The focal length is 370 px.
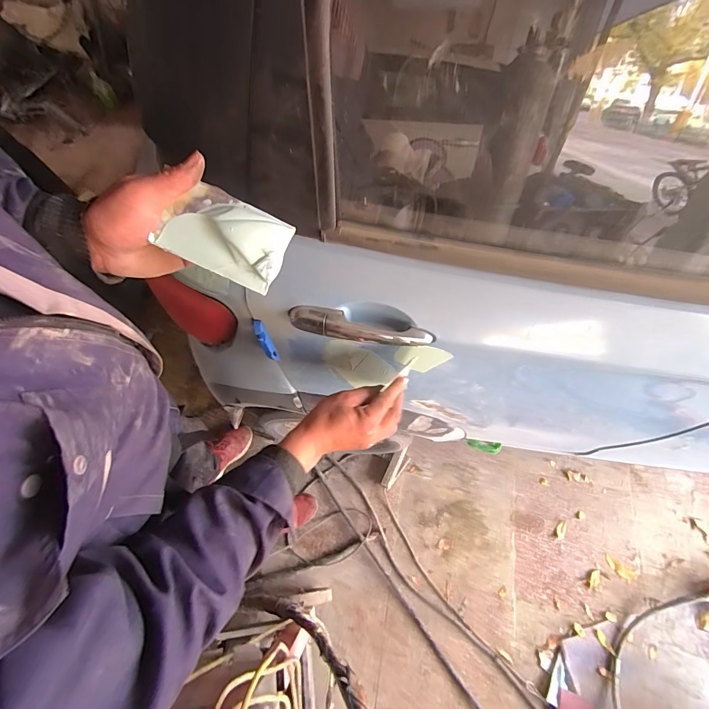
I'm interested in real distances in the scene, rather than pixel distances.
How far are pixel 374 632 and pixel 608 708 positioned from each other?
2.278 feet

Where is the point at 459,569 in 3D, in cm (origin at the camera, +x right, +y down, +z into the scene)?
(35.2, 71.8, 123.4)

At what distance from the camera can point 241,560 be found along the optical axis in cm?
38.6

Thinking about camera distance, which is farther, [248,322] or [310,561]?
[310,561]

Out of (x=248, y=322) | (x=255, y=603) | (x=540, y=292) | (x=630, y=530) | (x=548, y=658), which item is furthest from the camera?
(x=630, y=530)

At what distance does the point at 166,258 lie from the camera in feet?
1.26

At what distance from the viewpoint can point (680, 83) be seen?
67.26 inches

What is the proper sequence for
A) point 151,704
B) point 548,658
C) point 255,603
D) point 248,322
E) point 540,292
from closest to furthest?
point 151,704, point 540,292, point 248,322, point 255,603, point 548,658

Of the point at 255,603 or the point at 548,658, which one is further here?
the point at 548,658

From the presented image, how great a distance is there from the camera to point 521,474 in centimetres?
135.6

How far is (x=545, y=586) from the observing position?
1206 mm

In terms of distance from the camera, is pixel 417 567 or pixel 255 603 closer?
pixel 255 603

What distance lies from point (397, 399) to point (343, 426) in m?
0.10

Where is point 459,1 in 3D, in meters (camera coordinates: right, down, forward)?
(0.348, -1.166, 1.216)

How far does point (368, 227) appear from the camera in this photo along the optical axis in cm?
48.5

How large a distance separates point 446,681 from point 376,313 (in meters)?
1.23

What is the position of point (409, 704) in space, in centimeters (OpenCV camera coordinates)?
(16.2, 103.7, 109.2)

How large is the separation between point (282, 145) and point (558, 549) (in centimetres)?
144.4

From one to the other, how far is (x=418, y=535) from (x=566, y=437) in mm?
640

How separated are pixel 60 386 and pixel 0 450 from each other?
0.05 metres

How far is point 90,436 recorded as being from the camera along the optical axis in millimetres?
252

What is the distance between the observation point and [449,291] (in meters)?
0.50

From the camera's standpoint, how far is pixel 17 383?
0.22m
